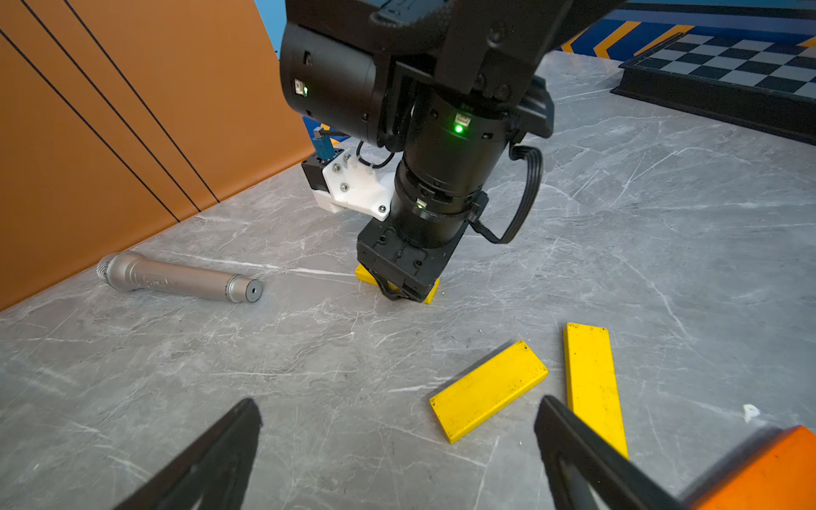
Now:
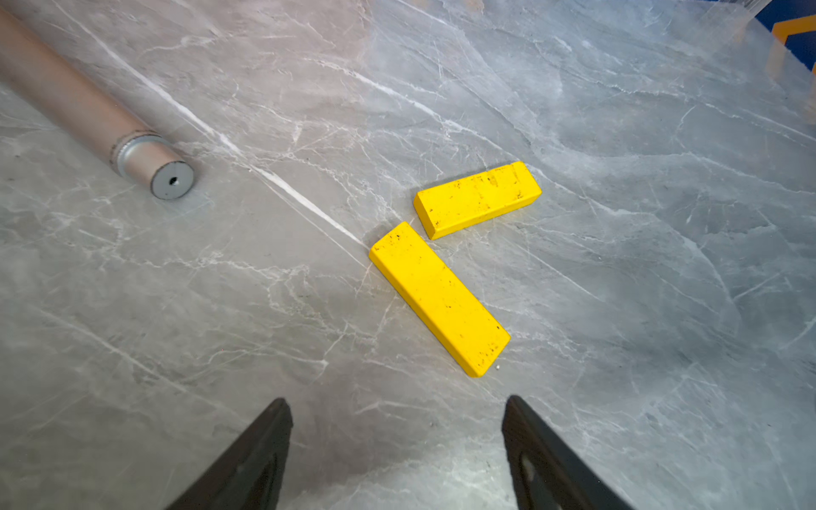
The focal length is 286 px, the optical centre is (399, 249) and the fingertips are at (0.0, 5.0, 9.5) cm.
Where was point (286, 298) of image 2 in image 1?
[324, 315]
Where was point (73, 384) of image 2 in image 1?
[240, 395]
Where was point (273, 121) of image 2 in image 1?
[289, 246]
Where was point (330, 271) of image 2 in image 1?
[341, 294]
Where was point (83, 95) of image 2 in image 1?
[202, 274]
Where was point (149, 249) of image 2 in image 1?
[252, 327]
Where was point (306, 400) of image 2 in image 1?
[349, 352]
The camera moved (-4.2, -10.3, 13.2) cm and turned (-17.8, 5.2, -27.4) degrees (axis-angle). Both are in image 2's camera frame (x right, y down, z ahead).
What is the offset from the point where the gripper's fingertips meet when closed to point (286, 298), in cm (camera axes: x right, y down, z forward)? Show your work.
Same point in image 1: (324, 315)
Lens distortion: small
Corrected for the turn = (324, 315) rotated by (17.8, -5.2, 27.4) degrees = (295, 180)
Parallax in y = 180 − 298 = -118 px
Pixels from centre = 180 − 249 = -69 px
Depth = (focal length × move down − pixels from centre × move ahead) / parallax = (286 × (-10.3) − (-69) × 13.2) / (-118) = (-2945.8 − (-910.8)) / (-118) = -2035 / (-118) = 17.2 cm
Right of the camera ≈ -6.8 cm
Down from the camera ≈ 2.8 cm
From the fingertips = (right, down, depth) − fingertips = (-6.8, 2.8, 17.2) − (0.0, 5.0, 9.5) = (-6.8, -2.2, 7.7) cm
Is that point where the fingertips would close? no
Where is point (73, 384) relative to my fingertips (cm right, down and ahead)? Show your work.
Same point in image 1: (240, 395)
Lens distortion: small
Corrected for the turn = (240, 395) rotated by (17.8, -5.2, 27.4) degrees = (187, 212)
Parallax in y = 212 − 384 = -172 px
Pixels from centre = 212 − 249 = -37 px
Depth = (focal length × move down − pixels from centre × move ahead) / parallax = (286 × (-10.3) − (-37) × 13.2) / (-172) = (-2945.8 − (-488.4)) / (-172) = -2457.4 / (-172) = 14.3 cm
Right of the camera ≈ -16.4 cm
Down from the camera ≈ 6.4 cm
From the fingertips = (right, down, depth) − fingertips = (-16.4, 6.4, 14.3) − (0.0, 5.0, 9.5) = (-16.4, 1.4, 4.8) cm
Is that point where the fingertips would close? no
